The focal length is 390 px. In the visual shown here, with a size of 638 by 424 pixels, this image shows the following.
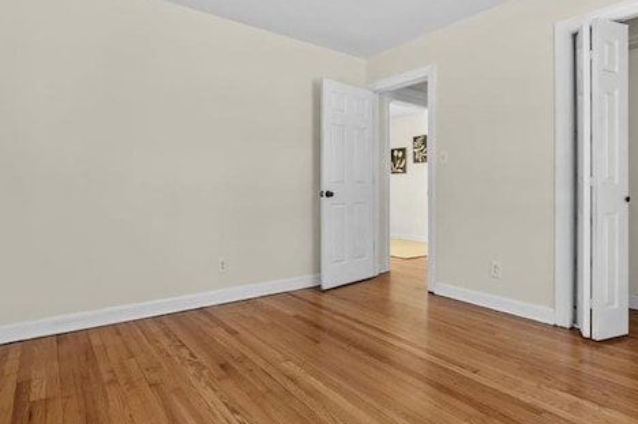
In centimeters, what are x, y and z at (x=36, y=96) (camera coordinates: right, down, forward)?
(-192, -79, 267)

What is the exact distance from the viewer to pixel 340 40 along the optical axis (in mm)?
3942

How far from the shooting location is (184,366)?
2270 mm

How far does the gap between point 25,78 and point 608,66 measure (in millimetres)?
3903

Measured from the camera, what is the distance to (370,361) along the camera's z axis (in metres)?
2.29

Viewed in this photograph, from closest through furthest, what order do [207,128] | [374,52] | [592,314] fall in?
[592,314] < [207,128] < [374,52]

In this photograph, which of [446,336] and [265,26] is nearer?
[446,336]

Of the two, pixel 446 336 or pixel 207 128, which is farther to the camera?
pixel 207 128

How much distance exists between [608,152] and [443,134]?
136cm

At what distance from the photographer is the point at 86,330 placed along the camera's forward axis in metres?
2.84

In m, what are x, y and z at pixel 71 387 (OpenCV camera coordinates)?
(-1.24, 0.88, 2.03)

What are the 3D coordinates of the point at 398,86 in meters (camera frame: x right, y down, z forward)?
(0.88, -1.38, 4.21)

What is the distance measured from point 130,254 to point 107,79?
1327 mm

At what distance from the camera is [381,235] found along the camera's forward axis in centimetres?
464

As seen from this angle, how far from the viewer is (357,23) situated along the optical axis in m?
3.53

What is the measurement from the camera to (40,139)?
2691 mm

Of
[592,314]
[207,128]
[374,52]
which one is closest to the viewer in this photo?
[592,314]

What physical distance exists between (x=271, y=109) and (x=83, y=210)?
1848 millimetres

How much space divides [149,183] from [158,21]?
131cm

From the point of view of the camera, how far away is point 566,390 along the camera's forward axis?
6.33ft

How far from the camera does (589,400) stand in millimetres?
1834

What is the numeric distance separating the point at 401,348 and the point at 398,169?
19.0ft

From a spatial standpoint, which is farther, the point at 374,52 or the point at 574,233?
the point at 374,52
